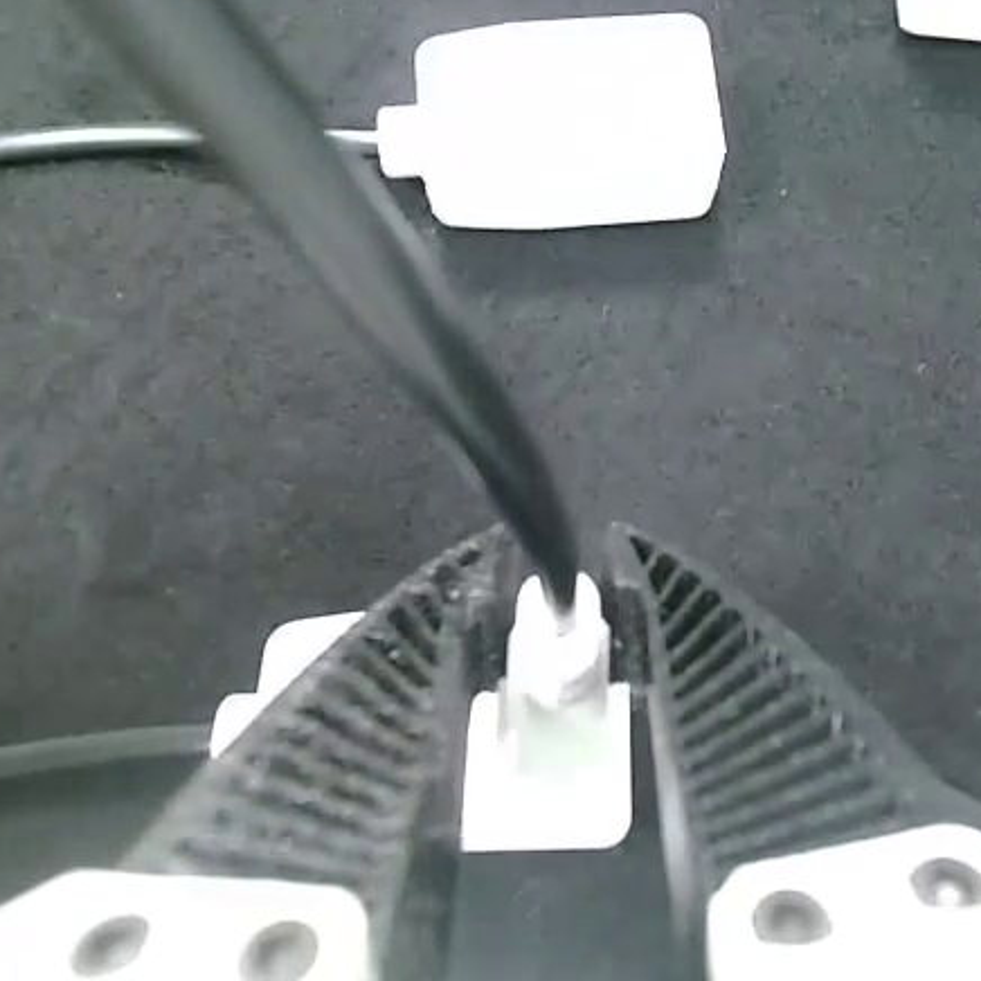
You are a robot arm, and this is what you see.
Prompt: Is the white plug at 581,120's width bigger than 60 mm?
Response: No.

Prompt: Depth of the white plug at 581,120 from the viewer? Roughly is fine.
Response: 163 mm.

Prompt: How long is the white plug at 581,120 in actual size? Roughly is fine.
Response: 56 mm.

